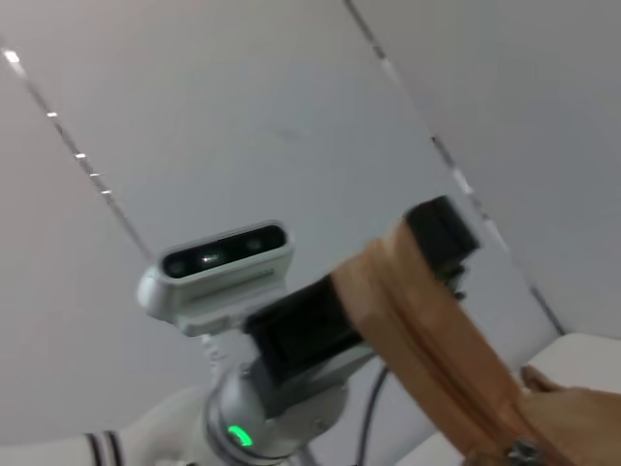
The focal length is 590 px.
distance camera the surface at (358,304)
Report lengths in millimeters. Return JSON. -> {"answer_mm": 180}
camera to the surface at (79,220) distance pls
Report lengths in millimeters. Return JSON. -> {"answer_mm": 704}
How far is the surface at (198,126) from me, looking through this camera (millimeters)? Return JSON. -> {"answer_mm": 731}
is the surface at (38,192) closer than 360 millimetres to the camera
Return JSON. -> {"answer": false}
In this picture, how far from the camera is the surface at (49,428) (millimeters)? Return JSON. -> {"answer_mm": 695}
Camera-to-surface at (252,82) range (millimeters)? Return JSON. -> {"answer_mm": 744}
